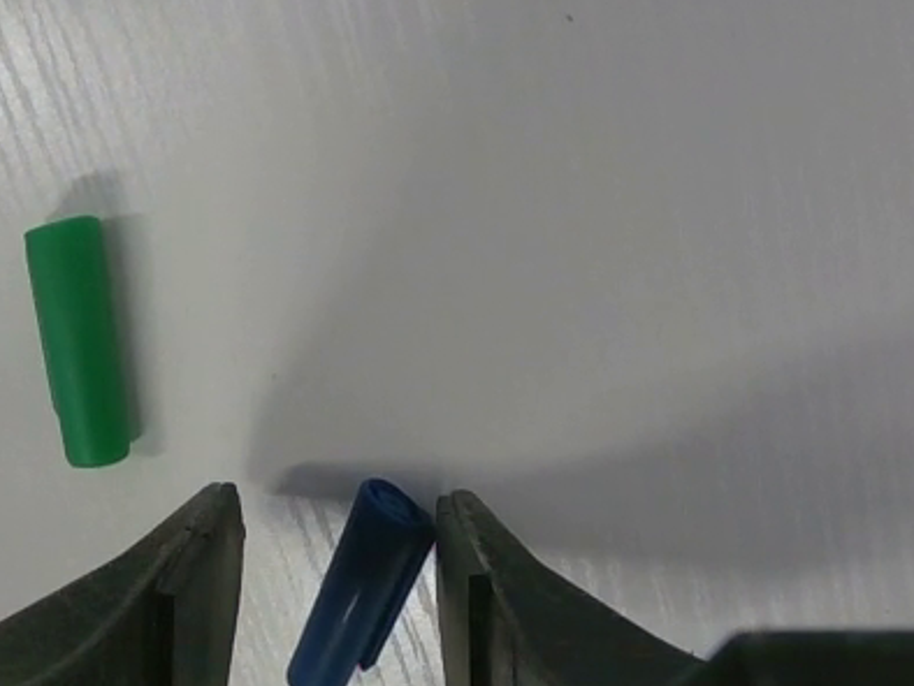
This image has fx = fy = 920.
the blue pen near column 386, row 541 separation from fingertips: 0.8 cm
